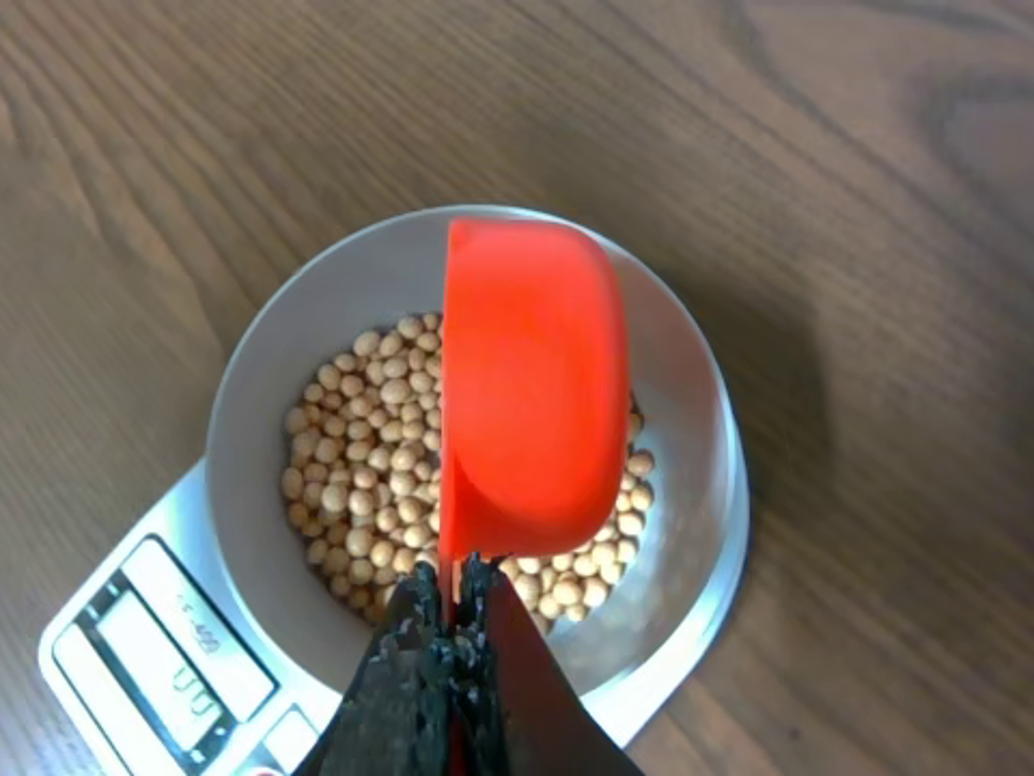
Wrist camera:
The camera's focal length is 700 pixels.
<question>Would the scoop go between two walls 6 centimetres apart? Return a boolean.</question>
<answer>true</answer>
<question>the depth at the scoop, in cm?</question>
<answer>10.6 centimetres</answer>
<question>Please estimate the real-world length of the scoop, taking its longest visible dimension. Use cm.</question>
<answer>5.5 centimetres</answer>
